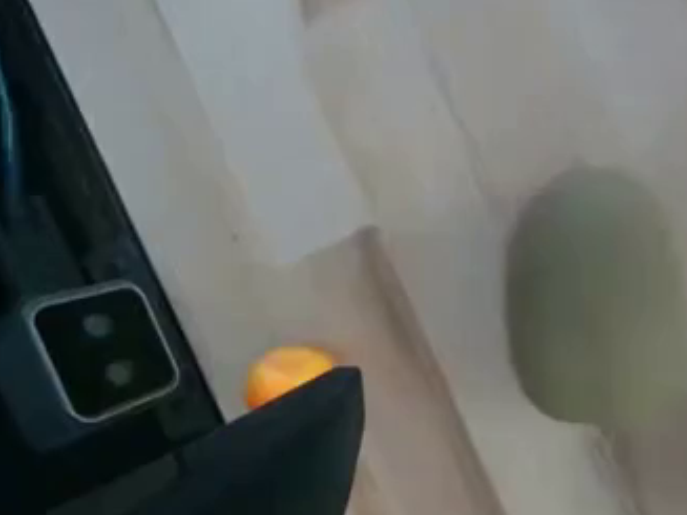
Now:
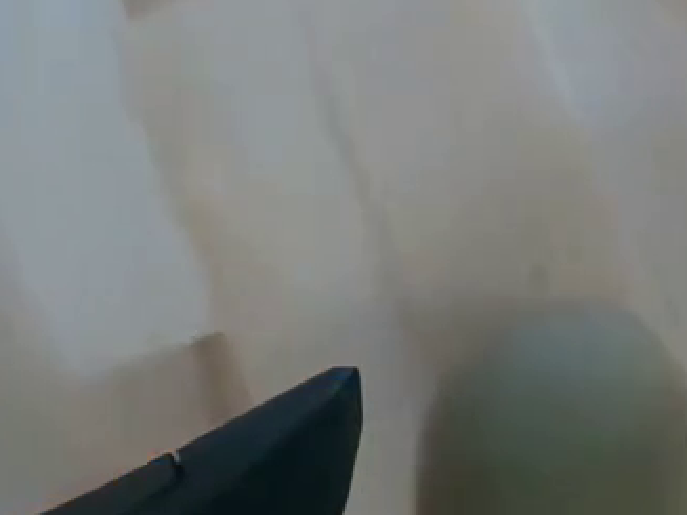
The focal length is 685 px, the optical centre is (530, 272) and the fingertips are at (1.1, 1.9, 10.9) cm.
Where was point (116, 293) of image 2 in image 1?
[305, 206]
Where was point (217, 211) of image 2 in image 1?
[366, 145]
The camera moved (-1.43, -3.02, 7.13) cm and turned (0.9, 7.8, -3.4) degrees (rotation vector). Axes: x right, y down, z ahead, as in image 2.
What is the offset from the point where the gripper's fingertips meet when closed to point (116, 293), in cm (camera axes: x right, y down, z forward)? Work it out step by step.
Match in image 1: (305, 206)
Lens distortion: small
Corrected for the turn = (305, 206) rotated by (-0.9, -7.8, 3.4) degrees = (201, 197)
Disparity in y = 197 - 293 = -96 px
Pixels from centre = 197 - 272 = -75 px
Depth = (focal length * move down - pixels from centre * move ahead) / disparity = (685 * (-3.02) - (-75) * 7.13) / (-96) = (-2068.7 - (-534.75)) / (-96) = -1533.95 / (-96) = 16.0 cm
Right of the camera = (x - centre x) * depth / focal length = (116 - 530) * 16.0 / 685 = -9.7 cm
Down from the camera = (y - centre y) * depth / focal length = (293 - 272) * 16.0 / 685 = 0.5 cm
Offset = (right, down, depth) - fingertips = (-9.7, 0.5, 16.0) - (1.1, 1.9, 10.9) = (-10.8, -1.4, 5.1) cm
If I closed now, would that point be between the fingertips? no
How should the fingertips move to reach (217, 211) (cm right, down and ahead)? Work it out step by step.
Match in image 1: (366, 145)
Lens distortion: small
Corrected for the turn = (366, 145) rotated by (-0.9, -7.8, 3.4) degrees = (272, 138)
Disparity in y = 138 - 211 = -73 px
Pixels from centre = 138 - 272 = -134 px
Depth = (focal length * move down - pixels from centre * move ahead) / disparity = (685 * (-3.02) - (-134) * 7.13) / (-73) = (-2068.7 - (-955.42)) / (-73) = -1113.28 / (-73) = 15.3 cm
Right of the camera = (x - centre x) * depth / focal length = (217 - 530) * 15.3 / 685 = -7.0 cm
Down from the camera = (y - centre y) * depth / focal length = (211 - 272) * 15.3 / 685 = -1.4 cm
Offset = (right, down, depth) - fingertips = (-7.0, -1.4, 15.3) - (1.1, 1.9, 10.9) = (-8.1, -3.3, 4.4) cm
If I closed now, would that point be between the fingertips? no
